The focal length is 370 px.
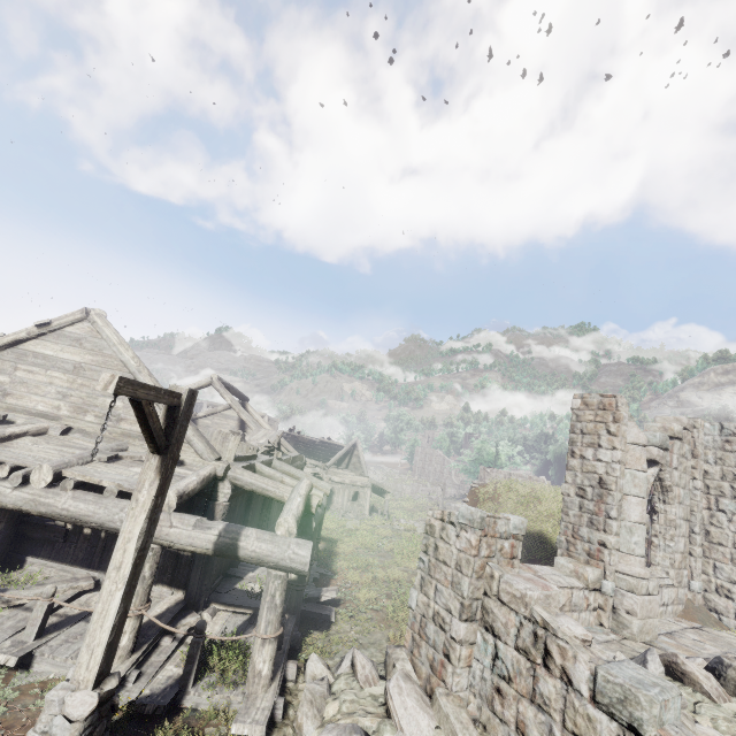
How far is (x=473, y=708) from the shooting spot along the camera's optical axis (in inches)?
225

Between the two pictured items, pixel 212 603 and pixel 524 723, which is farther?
pixel 212 603

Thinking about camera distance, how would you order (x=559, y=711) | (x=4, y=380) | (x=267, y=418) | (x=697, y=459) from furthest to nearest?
1. (x=267, y=418)
2. (x=697, y=459)
3. (x=4, y=380)
4. (x=559, y=711)

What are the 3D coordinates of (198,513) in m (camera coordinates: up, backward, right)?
(-3.51, -8.88, -4.09)

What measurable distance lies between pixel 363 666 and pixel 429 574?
6.77 ft

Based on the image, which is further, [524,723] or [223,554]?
[223,554]

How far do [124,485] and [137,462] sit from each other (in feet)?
4.93

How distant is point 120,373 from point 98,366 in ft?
2.00

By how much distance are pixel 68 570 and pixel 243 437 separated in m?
7.46

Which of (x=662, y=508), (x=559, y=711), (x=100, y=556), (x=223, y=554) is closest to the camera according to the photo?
(x=559, y=711)

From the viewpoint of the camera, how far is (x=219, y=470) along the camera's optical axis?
29.8 feet

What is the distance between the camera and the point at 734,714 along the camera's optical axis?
543 cm

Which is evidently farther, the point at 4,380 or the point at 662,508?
the point at 662,508

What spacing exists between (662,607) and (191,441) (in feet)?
44.6

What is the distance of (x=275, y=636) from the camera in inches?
251

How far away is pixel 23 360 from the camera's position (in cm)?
959

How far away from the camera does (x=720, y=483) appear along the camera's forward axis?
1152 cm

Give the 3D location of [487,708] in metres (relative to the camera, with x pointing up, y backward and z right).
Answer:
(-5.18, -5.59, 1.81)

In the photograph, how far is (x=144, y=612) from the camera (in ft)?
21.0

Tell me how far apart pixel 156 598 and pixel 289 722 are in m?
4.14

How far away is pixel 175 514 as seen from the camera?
698 cm

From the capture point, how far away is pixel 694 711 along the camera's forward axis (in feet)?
17.9

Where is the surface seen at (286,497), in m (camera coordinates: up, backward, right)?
(-3.23, -9.20, -2.03)
